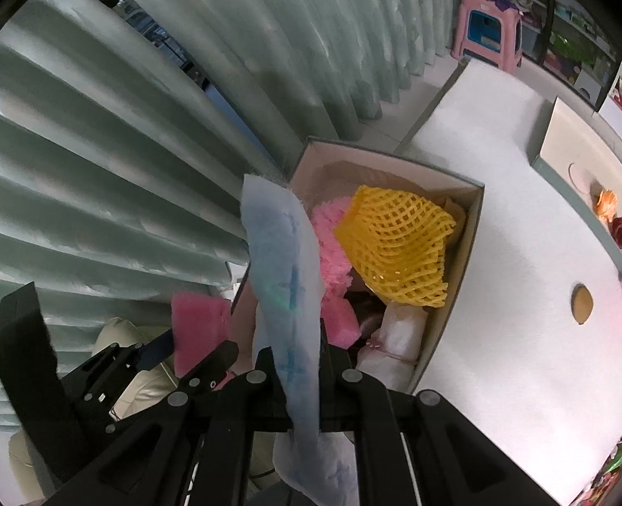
Prompt: From the camera's point of view, which is nearer: the spot at (435, 365) or the spot at (288, 463)? Tell me briefly.
Response: Going with the spot at (288, 463).

Prompt: For my depth test, please say which of the spot at (280, 293) and the spot at (449, 137) is the farther object. Answer in a sentence.
Response: That would be the spot at (449, 137).

Prompt: What's the depth to the spot at (333, 423)? Answer in a sentence.
Response: The camera is 63 millimeters from the spot at (333, 423).

Prompt: At what distance from the camera does the spot at (460, 346) appear? Tell me briefly.
Response: About 269 millimeters.

Prompt: Along the viewing direction, how far away is the spot at (157, 146)? Tell me briefly.
Response: Close to 489 millimeters.

